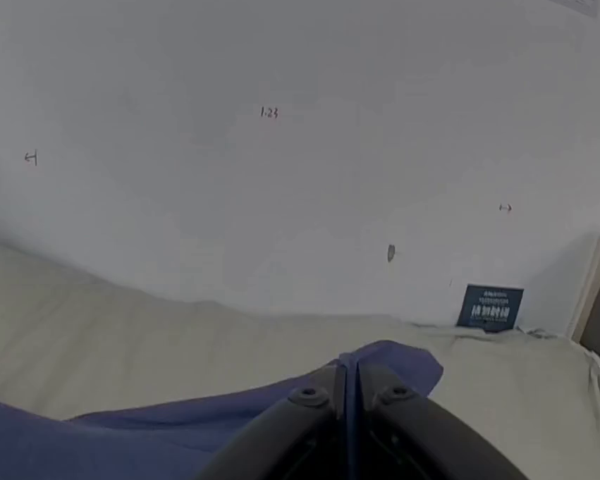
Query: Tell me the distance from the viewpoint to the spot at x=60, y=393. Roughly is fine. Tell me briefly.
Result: Looks like 56 centimetres.
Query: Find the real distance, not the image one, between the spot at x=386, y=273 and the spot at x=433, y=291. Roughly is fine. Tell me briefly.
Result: Around 14 centimetres.
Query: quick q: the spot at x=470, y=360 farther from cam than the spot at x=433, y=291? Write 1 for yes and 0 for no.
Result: 0
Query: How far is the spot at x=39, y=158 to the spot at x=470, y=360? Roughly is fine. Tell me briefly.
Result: It comes to 118 centimetres.
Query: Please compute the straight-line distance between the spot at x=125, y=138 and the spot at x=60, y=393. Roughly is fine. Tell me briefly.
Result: Roughly 60 centimetres in a straight line.
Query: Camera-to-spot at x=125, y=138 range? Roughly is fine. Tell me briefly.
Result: I'd say 90 centimetres.
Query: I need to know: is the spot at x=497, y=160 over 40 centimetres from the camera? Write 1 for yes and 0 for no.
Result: 1
